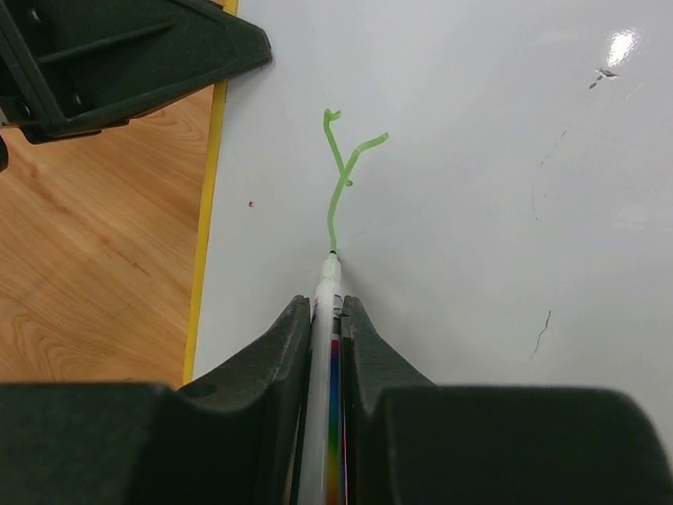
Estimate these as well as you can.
Operator: Estimate the true distance between pixel (430, 246) and the green handwritten stroke seen at (334, 200).
[A] 4.3cm [B] 23.8cm [C] 13.5cm [D] 7.6cm
Robot: [A] 4.3cm
Operator: Estimate the true distance between pixel (317, 305) and pixel (574, 372).
[A] 15.7cm [B] 35.4cm [C] 10.4cm [D] 23.6cm
Robot: [C] 10.4cm
Operator: Estimate the true distance between pixel (556, 307) and pixel (111, 148).
[A] 58.3cm [B] 39.7cm
Robot: [B] 39.7cm
